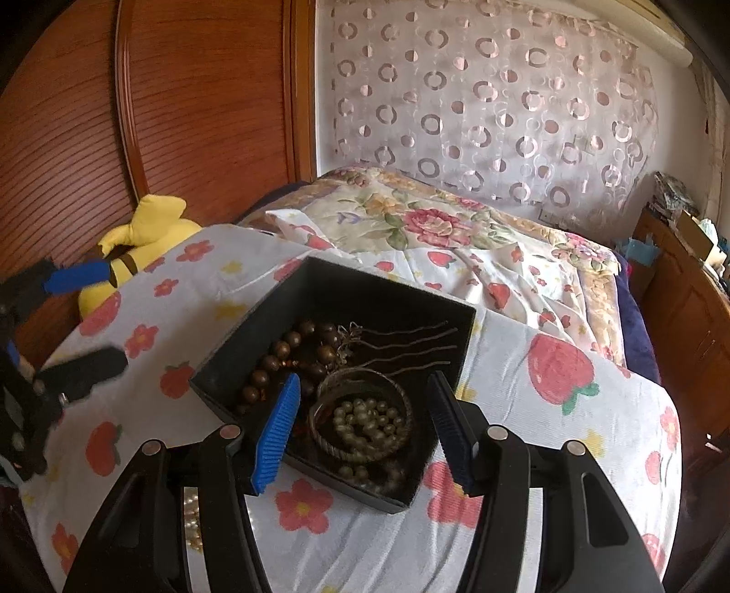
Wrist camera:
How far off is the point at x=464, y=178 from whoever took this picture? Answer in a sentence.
Along the camera's viewing axis, the point at x=464, y=178 is 168.5 centimeters out.
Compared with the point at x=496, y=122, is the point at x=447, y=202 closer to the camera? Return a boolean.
true
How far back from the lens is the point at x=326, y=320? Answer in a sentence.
The point at x=326, y=320 appears at a camera distance of 21.9 centimeters.
